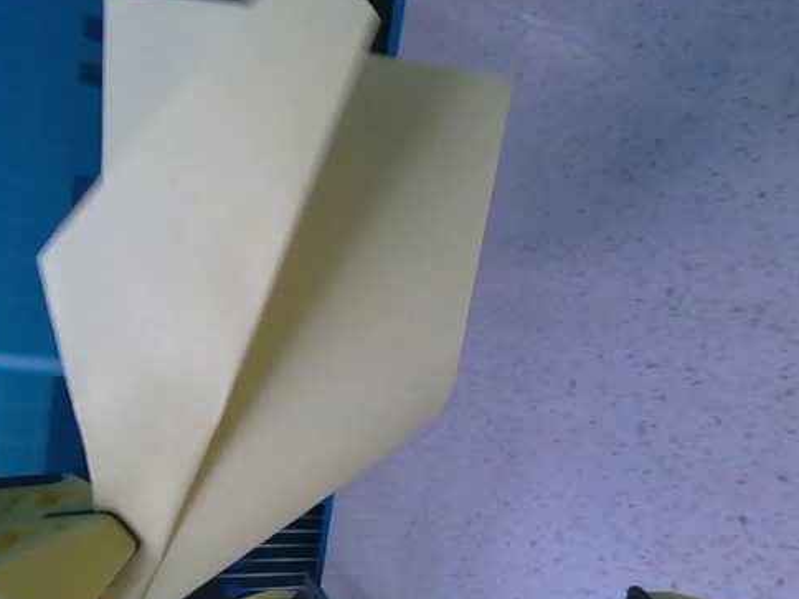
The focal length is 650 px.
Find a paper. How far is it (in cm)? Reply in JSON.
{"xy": [345, 368], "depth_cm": 17.6}
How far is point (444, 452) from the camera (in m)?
0.523
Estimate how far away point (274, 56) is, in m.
0.127
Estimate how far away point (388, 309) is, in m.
0.171
